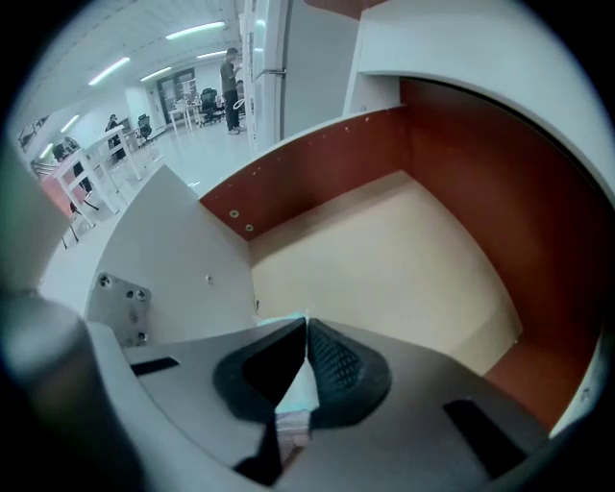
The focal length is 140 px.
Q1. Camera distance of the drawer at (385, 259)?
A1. 14.8 centimeters

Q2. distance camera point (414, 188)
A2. 16.9 centimeters

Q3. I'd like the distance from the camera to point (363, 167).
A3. 17.5 centimeters

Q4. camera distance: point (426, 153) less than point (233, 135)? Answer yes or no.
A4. yes

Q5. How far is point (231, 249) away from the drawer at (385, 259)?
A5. 18.9 centimeters

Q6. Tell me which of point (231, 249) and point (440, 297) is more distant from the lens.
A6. point (231, 249)

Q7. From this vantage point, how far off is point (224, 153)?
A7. 157.9 centimeters

